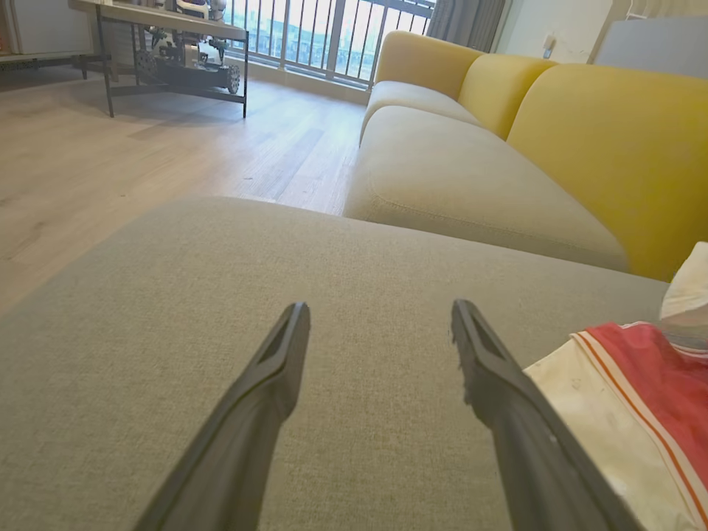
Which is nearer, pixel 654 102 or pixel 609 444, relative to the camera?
pixel 609 444

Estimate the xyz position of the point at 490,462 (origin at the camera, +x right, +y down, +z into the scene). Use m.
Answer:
(0.079, 0.115, 0.200)

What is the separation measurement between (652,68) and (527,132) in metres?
0.45

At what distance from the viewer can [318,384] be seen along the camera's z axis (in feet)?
0.75

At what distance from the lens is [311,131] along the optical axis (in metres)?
2.30

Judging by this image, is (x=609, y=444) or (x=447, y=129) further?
(x=447, y=129)

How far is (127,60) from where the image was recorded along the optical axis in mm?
2647

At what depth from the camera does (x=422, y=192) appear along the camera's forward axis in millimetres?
673

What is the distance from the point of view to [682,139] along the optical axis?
65.8 centimetres

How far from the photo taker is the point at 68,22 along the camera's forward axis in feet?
6.61

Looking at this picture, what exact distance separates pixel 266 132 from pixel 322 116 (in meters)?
0.82

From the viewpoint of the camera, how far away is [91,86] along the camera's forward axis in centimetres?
216.8

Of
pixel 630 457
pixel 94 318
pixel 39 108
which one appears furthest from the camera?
pixel 39 108

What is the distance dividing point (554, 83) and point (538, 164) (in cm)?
32.9

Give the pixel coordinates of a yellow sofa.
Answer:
(644, 147)

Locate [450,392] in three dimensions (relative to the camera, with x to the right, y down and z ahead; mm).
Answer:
(65, 86, 236)

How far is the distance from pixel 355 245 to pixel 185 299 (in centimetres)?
17.8

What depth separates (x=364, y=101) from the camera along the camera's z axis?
3572 mm
